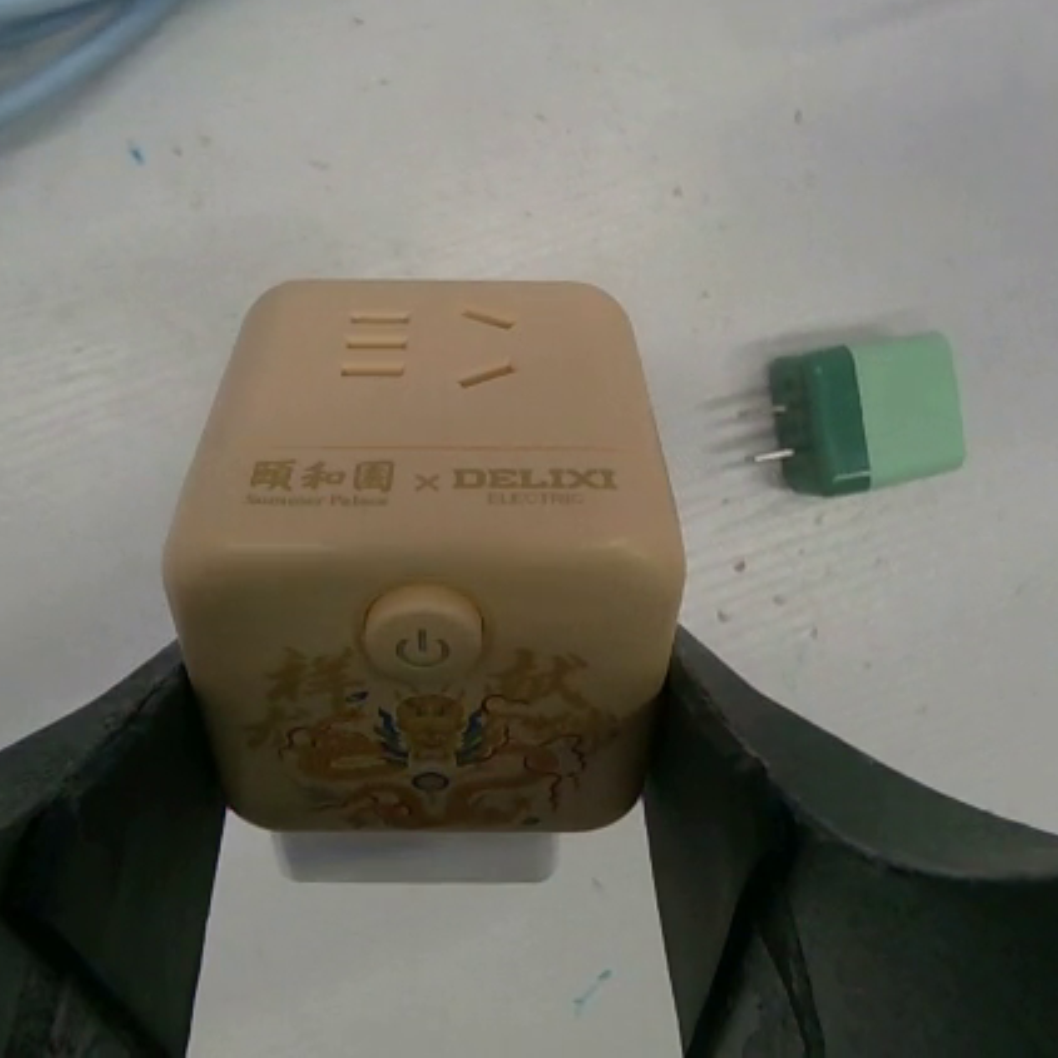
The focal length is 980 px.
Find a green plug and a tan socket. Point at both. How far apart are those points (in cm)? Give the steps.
Green plug: pixel (868, 412), depth ≈ 26.6 cm
Tan socket: pixel (422, 557), depth ≈ 9.9 cm
Difference in the image plane ≈ 11.1 cm
Depth difference = 26.6 - 9.9 = 16.7 cm
Total distance = √(difference in the image plane² + depth difference²) = √(11.1² + 16.7²) = 20.1 cm
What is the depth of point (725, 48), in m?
0.283
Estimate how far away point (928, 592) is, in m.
0.300
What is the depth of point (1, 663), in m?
0.256
